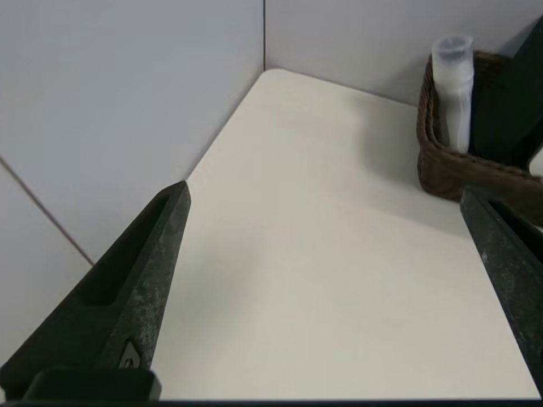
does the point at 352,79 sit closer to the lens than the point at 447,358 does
No.
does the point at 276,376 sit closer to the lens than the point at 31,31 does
No.
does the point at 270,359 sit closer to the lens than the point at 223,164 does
Yes.
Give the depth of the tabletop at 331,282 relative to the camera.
37.4 cm.
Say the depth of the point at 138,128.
33.9 cm.
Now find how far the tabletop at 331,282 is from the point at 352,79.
32.8 cm.
